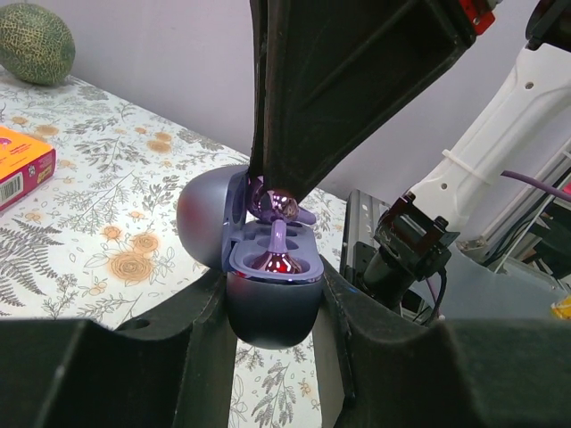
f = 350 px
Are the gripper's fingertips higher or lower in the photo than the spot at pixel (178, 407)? Higher.
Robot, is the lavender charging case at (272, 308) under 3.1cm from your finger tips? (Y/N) N.
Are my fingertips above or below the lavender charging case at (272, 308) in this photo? Above.
